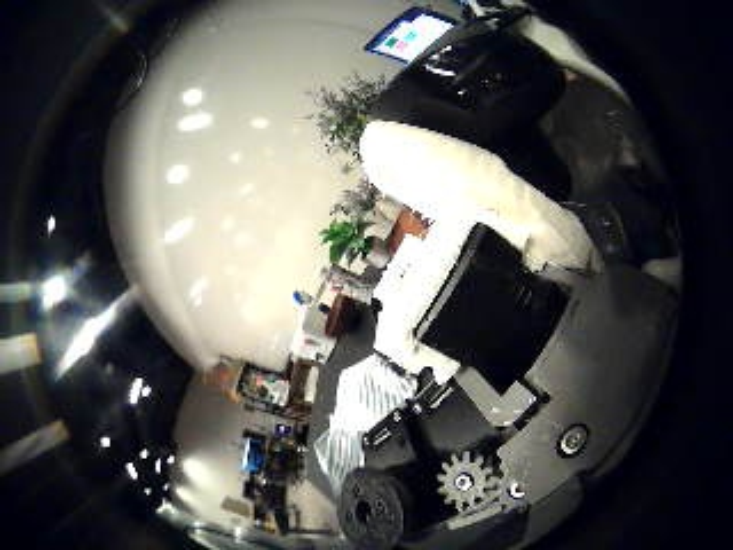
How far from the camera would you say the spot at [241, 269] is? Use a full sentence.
The spot at [241, 269] sits 37.3 in from the camera.
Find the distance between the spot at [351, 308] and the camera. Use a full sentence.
Seen from the camera, the spot at [351, 308] lies at a depth of 23.9 in.
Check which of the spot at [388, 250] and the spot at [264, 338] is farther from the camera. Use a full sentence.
Out of the spot at [388, 250] and the spot at [264, 338], the one further from the camera is the spot at [264, 338].
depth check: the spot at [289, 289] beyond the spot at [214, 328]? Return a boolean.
False
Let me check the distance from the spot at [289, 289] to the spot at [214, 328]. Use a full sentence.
A string stretched from the spot at [289, 289] to the spot at [214, 328] would measure 52.8 in.
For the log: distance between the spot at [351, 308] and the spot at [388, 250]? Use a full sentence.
The actual distance between the spot at [351, 308] and the spot at [388, 250] is close to 9.4 in.
